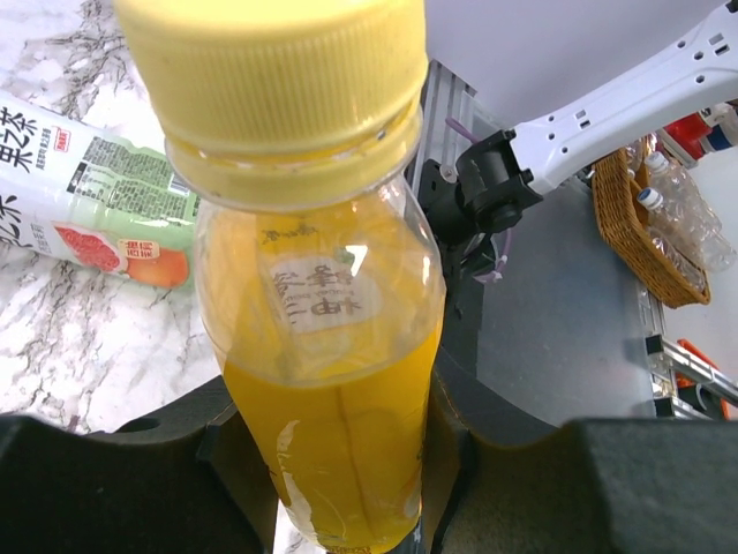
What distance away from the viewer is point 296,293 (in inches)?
2.63

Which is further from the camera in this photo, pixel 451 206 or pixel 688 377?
pixel 688 377

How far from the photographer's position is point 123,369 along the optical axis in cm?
32.5

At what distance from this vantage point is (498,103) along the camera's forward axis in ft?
2.453

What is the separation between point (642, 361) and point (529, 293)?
28.3 centimetres

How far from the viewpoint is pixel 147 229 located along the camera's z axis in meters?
0.295

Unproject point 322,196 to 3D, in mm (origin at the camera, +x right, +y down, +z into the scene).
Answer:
(-6, -11, 56)

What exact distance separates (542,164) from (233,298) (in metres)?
0.409

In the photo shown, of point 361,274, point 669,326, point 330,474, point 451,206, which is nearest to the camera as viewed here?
point 361,274

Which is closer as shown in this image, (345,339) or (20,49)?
(345,339)

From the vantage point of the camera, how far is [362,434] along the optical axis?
0.084 m

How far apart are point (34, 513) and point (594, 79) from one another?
810 mm

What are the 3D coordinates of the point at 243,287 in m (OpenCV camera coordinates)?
(-0.019, 0.001, 0.067)

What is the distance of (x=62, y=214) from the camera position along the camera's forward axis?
0.906 ft

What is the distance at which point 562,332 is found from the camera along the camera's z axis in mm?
644

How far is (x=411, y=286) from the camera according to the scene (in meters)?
0.074

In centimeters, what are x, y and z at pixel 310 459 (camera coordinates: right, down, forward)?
(-1.2, 3.5, 8.9)

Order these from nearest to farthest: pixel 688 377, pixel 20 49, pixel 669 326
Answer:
1. pixel 20 49
2. pixel 688 377
3. pixel 669 326

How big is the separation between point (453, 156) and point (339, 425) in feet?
2.044

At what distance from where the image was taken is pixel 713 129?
1307mm

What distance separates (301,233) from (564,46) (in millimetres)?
739

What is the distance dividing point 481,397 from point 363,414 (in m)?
0.026

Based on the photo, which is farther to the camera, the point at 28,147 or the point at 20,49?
the point at 20,49
